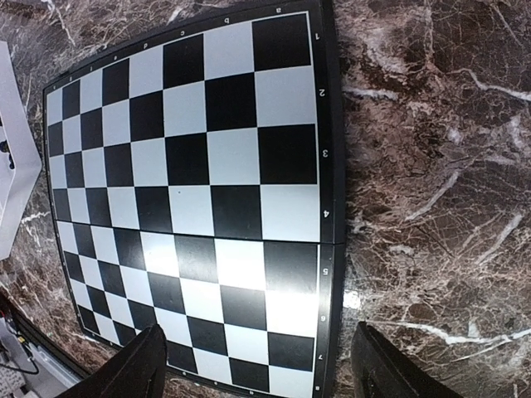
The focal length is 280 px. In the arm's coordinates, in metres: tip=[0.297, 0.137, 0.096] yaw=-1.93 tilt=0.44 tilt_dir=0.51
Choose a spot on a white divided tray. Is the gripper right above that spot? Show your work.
White divided tray: pixel (17, 182)
Spot straight below the gripper: (300, 271)
Gap right in the image ≈ -0.313 m
Gap up in the image ≈ 0.050 m
Image right, in the arm's axes = (cos(yaw), sin(yaw)) = (cos(-1.93), sin(-1.93)) = (-0.352, -0.936)
Image up, in the arm's axes = (-sin(yaw), cos(yaw)) = (0.936, -0.352)
Move = gap right × image right + gap up × image up = -0.313 × (-0.352, -0.936) + 0.050 × (0.936, -0.352) = (0.157, 0.275) m
New position = tip + move = (0.297, 0.137) + (0.157, 0.275) = (0.454, 0.412) m
Length of the move = √(0.157² + 0.275²) = 0.317 m
Lined up (within 0.02 m)? 0.317 ≥ 0.02, so no
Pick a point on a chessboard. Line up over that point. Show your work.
Chessboard: pixel (194, 140)
Spot straight below the gripper: (300, 271)
Gap right in the image ≈ -0.065 m
Gap up in the image ≈ 0.075 m
Image right, in the arm's axes = (cos(yaw), sin(yaw)) = (cos(-1.93), sin(-1.93)) = (-0.352, -0.936)
Image up, in the arm's axes = (-sin(yaw), cos(yaw)) = (0.936, -0.352)
Move = gap right × image right + gap up × image up = -0.065 × (-0.352, -0.936) + 0.075 × (0.936, -0.352) = (0.093, 0.034) m
New position = tip + move = (0.297, 0.137) + (0.093, 0.034) = (0.390, 0.171) m
Length of the move = √(0.093² + 0.034²) = 0.099 m
Lined up before the move (within 0.02 m)? 0.099 ≥ 0.02, so no
